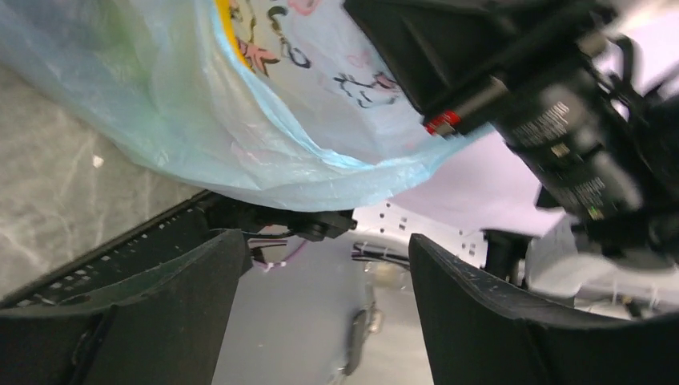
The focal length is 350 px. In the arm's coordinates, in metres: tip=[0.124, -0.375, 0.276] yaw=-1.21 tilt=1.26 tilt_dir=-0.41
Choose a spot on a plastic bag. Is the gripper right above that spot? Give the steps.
Plastic bag: pixel (293, 134)
Going straight down, the gripper lands at: (17, 194)
Offset right in the picture ≈ 0.071 m
Offset up in the picture ≈ 0.046 m
Picture right, in the arm's axes = (cos(yaw), sin(yaw)) = (cos(-1.21), sin(-1.21)) = (0.353, -0.936)
Picture up, in the arm's axes = (-sin(yaw), cos(yaw)) = (0.936, 0.353)
Move = offset right * picture right + offset up * picture up = 0.071 * (0.353, -0.936) + 0.046 * (0.936, 0.353) = (0.068, -0.050) m
Goal = tip + move = (0.124, -0.375) + (0.068, -0.050) = (0.192, -0.425) m
Length of the move = sqrt(0.068^2 + (-0.050)^2) = 0.084 m
Lined up (within 0.02 m)? 0.084 >= 0.02, so no
